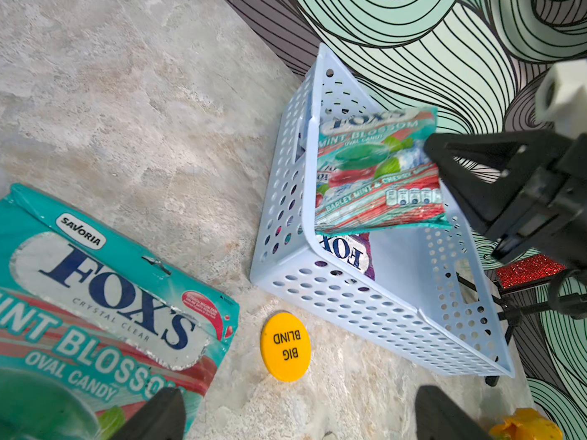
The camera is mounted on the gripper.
Q: Which way to the hanging teal bag located at column 376, row 171 from the tool tip, left or right? Use a full sentence.
A: Relative to the end effector, the hanging teal bag located at column 376, row 171 falls on the right.
Q: Depth to the hanging teal bag located at column 376, row 171, please. (in cm) Use a full sentence.
A: Seen from the camera, the hanging teal bag located at column 376, row 171 lies at a depth of 24.3 centimeters.
